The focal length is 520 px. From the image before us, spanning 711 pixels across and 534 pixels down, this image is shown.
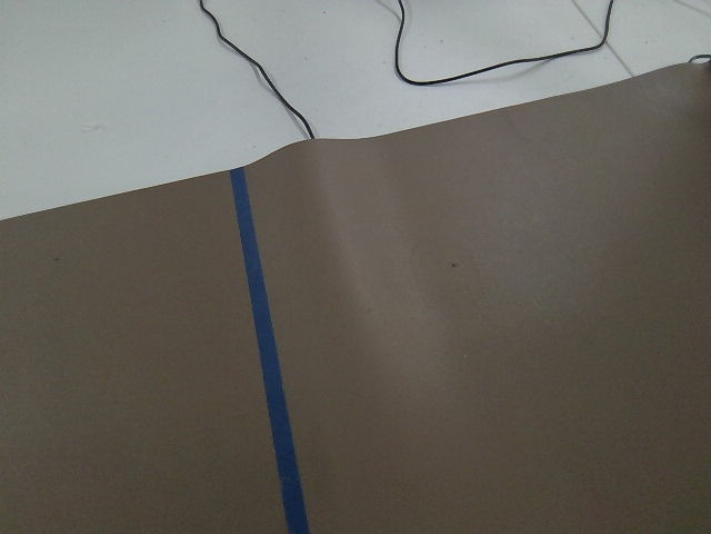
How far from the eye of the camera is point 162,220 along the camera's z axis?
0.343 metres

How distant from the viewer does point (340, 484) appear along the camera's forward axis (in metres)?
0.254

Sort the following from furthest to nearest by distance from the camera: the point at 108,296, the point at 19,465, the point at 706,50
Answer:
the point at 706,50 → the point at 108,296 → the point at 19,465

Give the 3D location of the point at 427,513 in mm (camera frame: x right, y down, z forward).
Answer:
(34, 116, 246)

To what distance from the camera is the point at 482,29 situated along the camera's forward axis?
0.594 metres

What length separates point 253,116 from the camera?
0.539 metres

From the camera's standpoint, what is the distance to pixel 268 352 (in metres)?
0.292

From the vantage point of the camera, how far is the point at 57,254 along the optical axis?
0.335m

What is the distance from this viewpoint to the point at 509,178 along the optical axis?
345mm

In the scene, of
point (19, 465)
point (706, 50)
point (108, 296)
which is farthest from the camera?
point (706, 50)

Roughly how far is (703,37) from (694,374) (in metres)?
0.483

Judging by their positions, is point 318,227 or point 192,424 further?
point 318,227

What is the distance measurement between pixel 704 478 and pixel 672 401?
0.126 ft

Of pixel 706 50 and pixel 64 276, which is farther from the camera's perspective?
pixel 706 50

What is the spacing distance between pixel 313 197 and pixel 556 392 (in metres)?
0.189

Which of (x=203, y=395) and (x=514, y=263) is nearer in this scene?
(x=203, y=395)

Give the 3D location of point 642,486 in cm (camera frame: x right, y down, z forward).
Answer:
(13.7, 10.4, 24.6)

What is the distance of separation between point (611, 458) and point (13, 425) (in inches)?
12.29

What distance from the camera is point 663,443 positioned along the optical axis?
25.6cm

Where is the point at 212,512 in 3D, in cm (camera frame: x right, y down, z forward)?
(-7.0, 11.8, 25.1)

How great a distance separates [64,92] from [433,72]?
0.407 m

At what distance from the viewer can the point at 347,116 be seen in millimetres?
533

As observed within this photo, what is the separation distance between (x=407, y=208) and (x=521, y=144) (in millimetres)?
97
